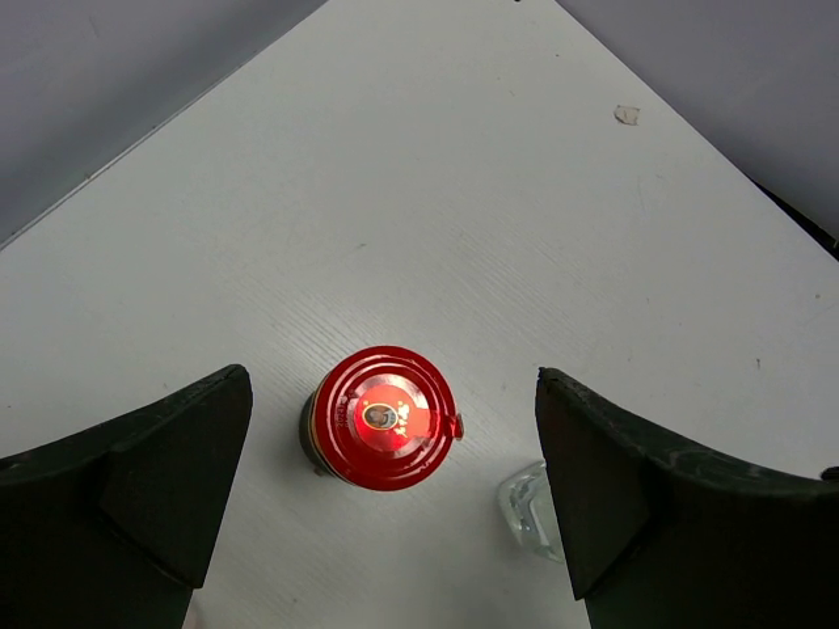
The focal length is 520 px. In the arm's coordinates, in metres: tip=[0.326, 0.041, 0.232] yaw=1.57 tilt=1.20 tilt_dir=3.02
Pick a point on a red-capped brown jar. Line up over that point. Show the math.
Red-capped brown jar: at (380, 418)
Where the gripper would land: (339, 411)
Error right in the image ≈ 0.019 m
Error up in the image ≈ -0.002 m
Image right, in the arm's axes = (cos(yaw), sin(yaw)) = (cos(1.57), sin(1.57)) = (0.001, 1.000)
Image up, in the arm's axes = (-sin(yaw), cos(yaw)) = (-1.000, 0.001)
Move = error right × image right + error up × image up = 0.019 × (0.001, 1.000) + (-0.002) × (-1.000, 0.001) = (0.002, 0.019) m
New position = tip + move = (0.326, 0.041) + (0.002, 0.019) = (0.328, 0.060) m
Distance to move = √(0.002² + 0.019²) = 0.019 m
Lined up before moving (within 0.02 m)? 0.019 < 0.02, so yes
